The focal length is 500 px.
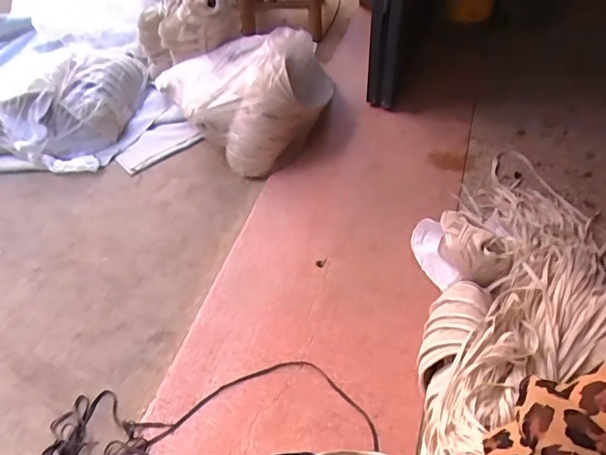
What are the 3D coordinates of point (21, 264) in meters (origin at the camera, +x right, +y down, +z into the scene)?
(-0.697, 0.092, 1.231)

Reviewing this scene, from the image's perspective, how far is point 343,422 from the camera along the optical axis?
0.899 m

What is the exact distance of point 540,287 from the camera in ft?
3.060

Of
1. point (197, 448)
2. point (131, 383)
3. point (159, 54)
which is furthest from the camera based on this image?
point (159, 54)

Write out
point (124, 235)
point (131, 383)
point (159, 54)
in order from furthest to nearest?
point (159, 54)
point (124, 235)
point (131, 383)

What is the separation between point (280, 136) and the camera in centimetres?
132.7

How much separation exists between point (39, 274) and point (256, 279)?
535 mm

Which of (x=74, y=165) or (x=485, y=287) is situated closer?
(x=485, y=287)

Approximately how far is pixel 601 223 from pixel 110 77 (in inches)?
57.31

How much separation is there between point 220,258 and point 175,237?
14.5 cm

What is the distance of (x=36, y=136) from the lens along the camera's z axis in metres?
1.422

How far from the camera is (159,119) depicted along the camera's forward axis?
154.2 cm

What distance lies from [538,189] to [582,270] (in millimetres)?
409

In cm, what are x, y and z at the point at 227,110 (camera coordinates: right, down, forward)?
(-20.1, -30.8, 131.3)

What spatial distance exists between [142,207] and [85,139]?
32.7 centimetres

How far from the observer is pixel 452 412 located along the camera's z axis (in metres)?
0.719

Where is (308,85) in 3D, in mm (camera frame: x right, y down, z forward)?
(14, -380, 1324)

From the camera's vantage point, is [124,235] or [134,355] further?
[124,235]

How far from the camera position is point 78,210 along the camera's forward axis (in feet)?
4.357

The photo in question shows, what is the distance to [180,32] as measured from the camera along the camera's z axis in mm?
1467

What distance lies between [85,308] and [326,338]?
1.806 ft

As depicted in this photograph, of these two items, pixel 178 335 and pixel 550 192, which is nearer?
pixel 178 335

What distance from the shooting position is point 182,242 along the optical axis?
1221 mm
